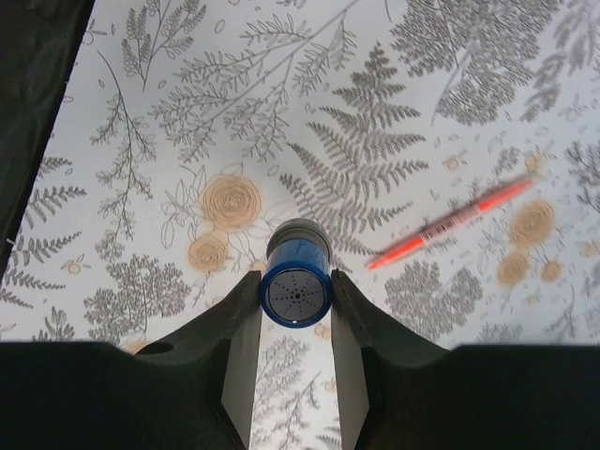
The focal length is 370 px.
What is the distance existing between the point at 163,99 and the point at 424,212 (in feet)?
0.638

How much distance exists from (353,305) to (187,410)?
5.7 cm

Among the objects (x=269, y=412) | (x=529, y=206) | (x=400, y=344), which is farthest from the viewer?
(x=269, y=412)

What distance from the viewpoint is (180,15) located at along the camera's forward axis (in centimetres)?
20.5

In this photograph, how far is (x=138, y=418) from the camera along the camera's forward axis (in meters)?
0.039

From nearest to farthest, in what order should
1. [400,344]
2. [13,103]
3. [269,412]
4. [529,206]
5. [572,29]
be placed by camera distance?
1. [400,344]
2. [13,103]
3. [572,29]
4. [529,206]
5. [269,412]

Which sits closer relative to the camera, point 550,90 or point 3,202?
point 3,202

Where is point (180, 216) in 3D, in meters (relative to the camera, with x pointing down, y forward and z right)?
(-0.009, 0.248, -0.081)

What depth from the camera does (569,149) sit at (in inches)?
10.82

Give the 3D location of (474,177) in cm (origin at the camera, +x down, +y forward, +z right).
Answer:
(-3.8, 27.1, 12.9)

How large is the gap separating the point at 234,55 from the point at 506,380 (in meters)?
0.225

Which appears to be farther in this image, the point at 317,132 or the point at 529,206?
the point at 529,206

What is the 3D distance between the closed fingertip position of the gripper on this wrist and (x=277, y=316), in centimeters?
1.9

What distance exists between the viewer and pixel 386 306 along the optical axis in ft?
0.993

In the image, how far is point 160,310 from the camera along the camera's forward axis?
0.272 metres

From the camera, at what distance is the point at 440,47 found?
0.764ft

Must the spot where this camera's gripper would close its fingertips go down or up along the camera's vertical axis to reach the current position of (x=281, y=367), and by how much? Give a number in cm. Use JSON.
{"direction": "down", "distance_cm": 9.7}

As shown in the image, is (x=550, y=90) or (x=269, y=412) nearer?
(x=550, y=90)

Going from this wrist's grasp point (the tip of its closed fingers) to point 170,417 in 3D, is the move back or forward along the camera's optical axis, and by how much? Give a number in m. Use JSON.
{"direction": "back", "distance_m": 0.101}

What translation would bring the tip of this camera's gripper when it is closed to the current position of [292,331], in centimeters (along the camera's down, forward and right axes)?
(6.3, 14.8, -0.5)

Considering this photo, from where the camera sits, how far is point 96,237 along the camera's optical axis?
9.60 inches

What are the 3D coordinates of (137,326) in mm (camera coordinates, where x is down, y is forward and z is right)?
(73, 274, -122)

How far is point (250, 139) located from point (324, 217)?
75mm

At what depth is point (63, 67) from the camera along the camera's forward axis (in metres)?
0.206

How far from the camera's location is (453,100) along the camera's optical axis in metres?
0.247

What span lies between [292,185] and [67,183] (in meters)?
0.142

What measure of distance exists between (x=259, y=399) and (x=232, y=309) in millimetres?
256
